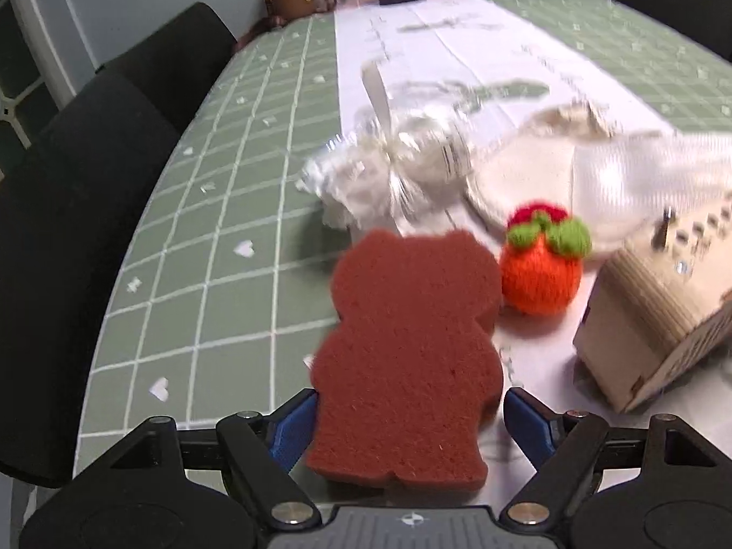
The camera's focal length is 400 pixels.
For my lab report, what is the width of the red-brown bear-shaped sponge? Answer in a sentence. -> The real width of the red-brown bear-shaped sponge is roughly 70 mm.
